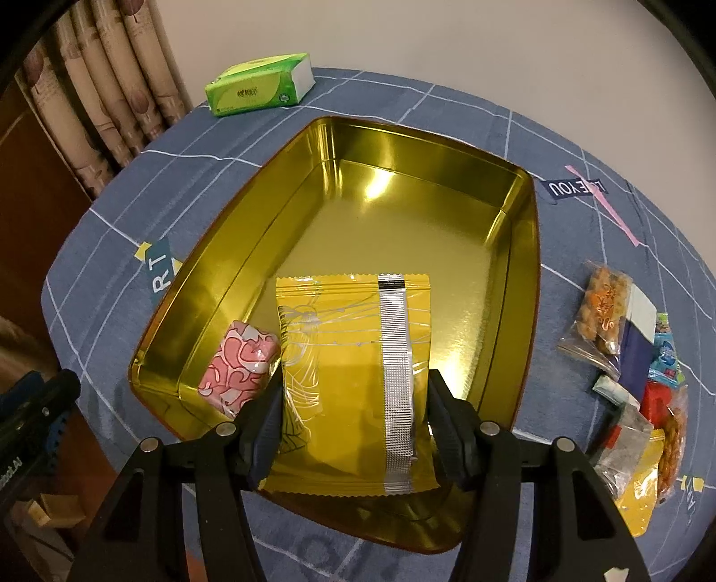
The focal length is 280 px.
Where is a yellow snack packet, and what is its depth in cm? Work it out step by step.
Position in the image: (353, 357)
Edge pixels: (283, 386), (426, 384)
Size in the image = sqrt((426 - 283)^2 + (386 - 384)^2) = 143 px
Physical size: about 5.6 cm
Distance = focal length * physical size / size in the image = 280 * 5.6 / 143 = 11.0 cm
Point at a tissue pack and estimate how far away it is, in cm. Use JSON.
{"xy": [260, 92], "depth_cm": 26.5}
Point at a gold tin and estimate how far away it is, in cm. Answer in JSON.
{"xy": [402, 215], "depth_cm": 19.7}
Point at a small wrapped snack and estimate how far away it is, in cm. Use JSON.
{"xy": [237, 366], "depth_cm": 12.9}
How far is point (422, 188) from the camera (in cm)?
20.9
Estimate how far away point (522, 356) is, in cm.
10.7
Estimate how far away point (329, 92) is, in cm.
30.3
